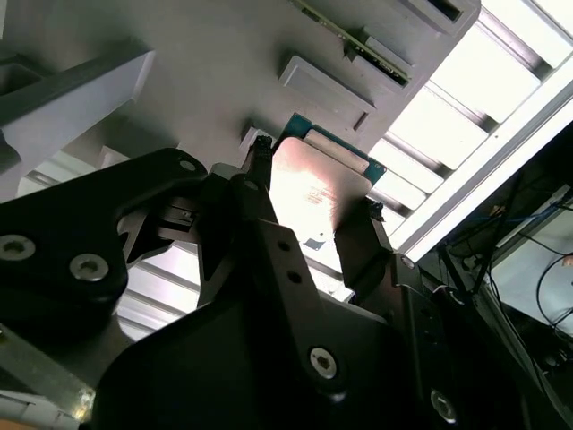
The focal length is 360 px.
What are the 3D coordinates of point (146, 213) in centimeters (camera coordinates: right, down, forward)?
(-3.7, 0.0, 9.5)

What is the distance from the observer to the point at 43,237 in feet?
0.21

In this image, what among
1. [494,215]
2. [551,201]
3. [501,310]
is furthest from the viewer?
[494,215]

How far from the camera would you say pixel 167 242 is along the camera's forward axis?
0.10 metres

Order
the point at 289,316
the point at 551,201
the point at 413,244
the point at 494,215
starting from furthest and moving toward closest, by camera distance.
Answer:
1. the point at 494,215
2. the point at 551,201
3. the point at 413,244
4. the point at 289,316

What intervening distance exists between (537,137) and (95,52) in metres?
0.28

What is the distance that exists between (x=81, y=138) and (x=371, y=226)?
0.20 meters

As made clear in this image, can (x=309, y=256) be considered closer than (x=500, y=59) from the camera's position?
No

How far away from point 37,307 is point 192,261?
24.5cm

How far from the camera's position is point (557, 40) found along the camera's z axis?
198mm

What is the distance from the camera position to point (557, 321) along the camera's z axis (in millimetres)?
1369

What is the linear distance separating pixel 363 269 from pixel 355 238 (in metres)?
0.02

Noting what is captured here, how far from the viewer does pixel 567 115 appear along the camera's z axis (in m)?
0.22

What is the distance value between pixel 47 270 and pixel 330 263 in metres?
0.25

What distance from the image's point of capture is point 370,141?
0.23m

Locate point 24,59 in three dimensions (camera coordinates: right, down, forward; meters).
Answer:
(-0.151, -0.089, 0.204)

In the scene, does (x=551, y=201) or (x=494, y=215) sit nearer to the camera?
(x=551, y=201)

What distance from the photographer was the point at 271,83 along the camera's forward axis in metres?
0.21

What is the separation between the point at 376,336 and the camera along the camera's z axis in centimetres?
8.3

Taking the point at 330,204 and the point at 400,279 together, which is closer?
the point at 400,279

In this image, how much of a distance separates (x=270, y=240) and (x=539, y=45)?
21.3cm

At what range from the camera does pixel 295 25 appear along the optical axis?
0.626ft

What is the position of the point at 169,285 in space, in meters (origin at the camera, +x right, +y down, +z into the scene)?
(-0.102, 0.064, 0.314)
